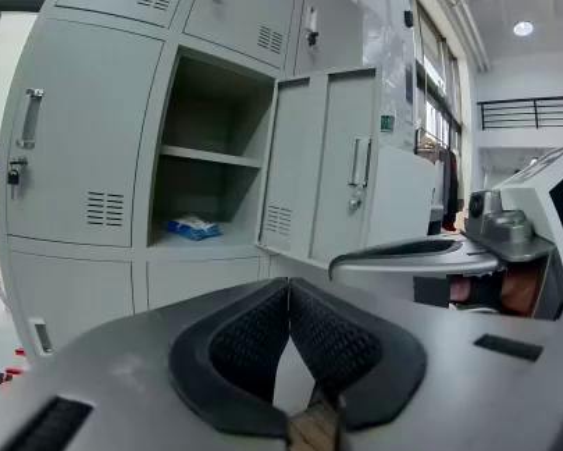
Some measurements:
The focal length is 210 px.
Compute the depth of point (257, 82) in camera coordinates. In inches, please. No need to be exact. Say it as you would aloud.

nineteen inches

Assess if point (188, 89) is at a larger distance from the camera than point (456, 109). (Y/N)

N

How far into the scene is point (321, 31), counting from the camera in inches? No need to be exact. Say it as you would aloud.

eighteen inches

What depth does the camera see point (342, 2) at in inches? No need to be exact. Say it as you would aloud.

eighteen inches

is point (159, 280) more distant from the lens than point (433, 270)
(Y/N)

Y

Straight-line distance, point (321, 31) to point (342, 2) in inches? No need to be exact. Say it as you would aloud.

nine inches

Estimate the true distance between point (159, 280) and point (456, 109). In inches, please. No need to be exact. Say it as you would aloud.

two hundred forty-seven inches

